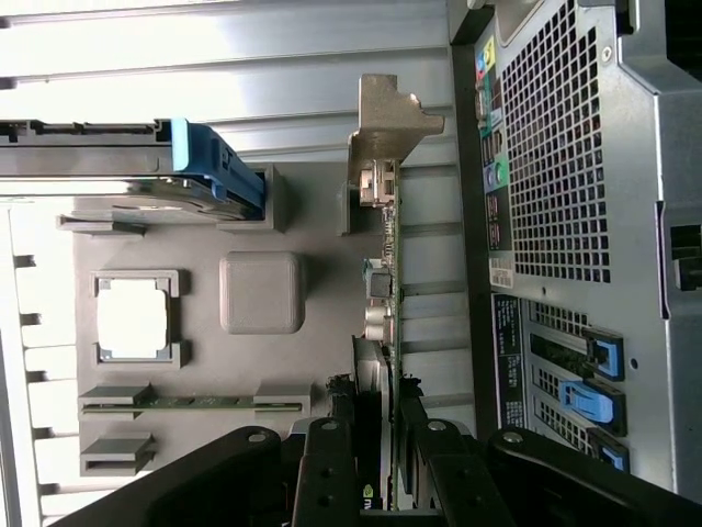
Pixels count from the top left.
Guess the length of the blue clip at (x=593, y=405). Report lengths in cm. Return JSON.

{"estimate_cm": 2.3}

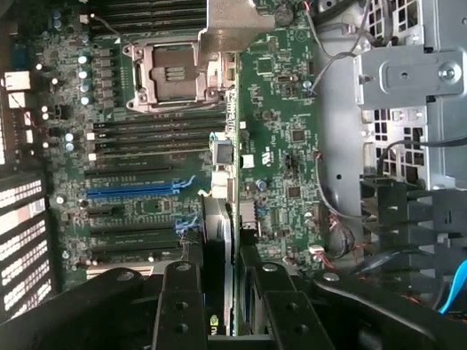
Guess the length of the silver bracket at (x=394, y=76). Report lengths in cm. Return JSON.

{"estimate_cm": 8.9}

